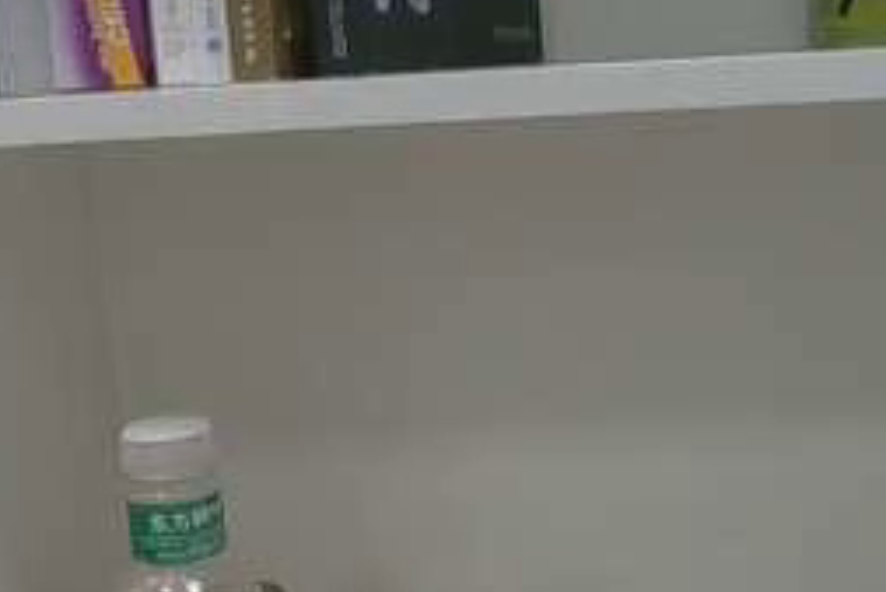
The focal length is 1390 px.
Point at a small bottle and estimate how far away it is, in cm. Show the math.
Location: (180, 492)
Edges: (132, 535), (227, 537)
Span in pixels = √((227 - 132)² + (537 - 535)²) = 95 px
Physical span ≈ 3.8 cm
Depth = focal length × physical span / span in pixels = 1390 × 3.8 / 95 = 55.6 cm
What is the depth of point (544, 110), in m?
0.487
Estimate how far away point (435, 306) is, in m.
0.734
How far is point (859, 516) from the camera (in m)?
0.740
